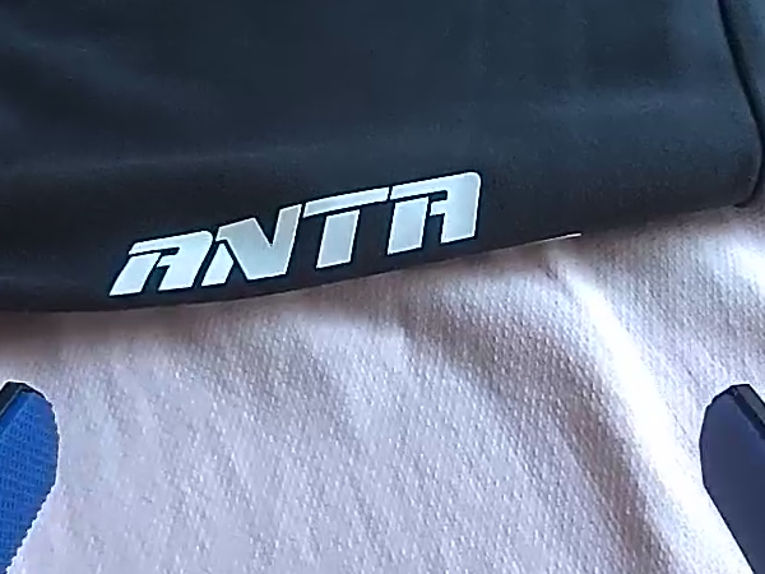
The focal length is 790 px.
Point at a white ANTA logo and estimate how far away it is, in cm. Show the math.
Position in the image: (202, 257)
Endpoints: (119, 272), (478, 203)
Span in pixels = √((478 - 119)² + (272 - 203)²) = 366 px
True span ≈ 10.0 cm
Distance from the camera = focal length · true span / span in pixels = 790 · 10.0 / 366 = 21.6 cm
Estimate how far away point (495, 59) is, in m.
0.263
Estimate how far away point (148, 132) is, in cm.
25.0
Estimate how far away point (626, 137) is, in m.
0.218
